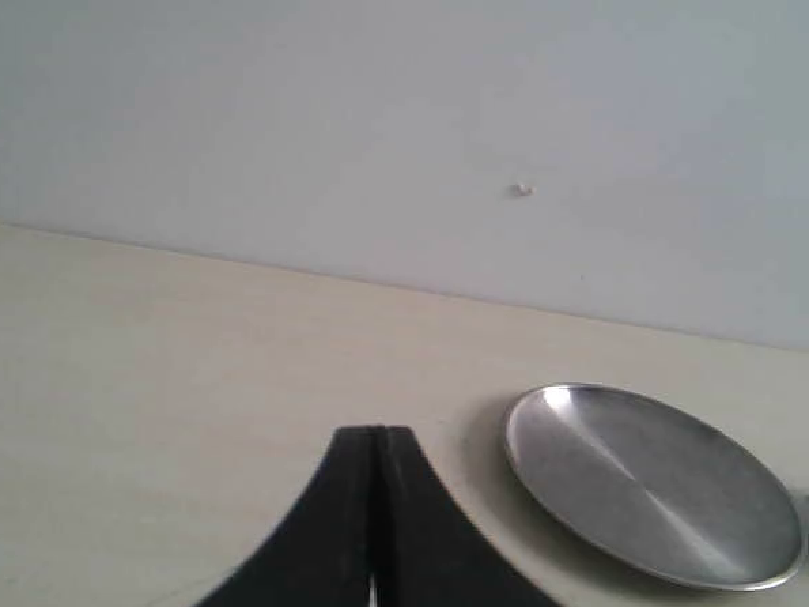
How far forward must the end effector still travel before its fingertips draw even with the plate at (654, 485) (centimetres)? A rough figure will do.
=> About 30 cm, forward only.
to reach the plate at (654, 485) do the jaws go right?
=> yep
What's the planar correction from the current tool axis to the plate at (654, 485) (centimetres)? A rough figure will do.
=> Move the gripper 20 cm to the right and 22 cm down.
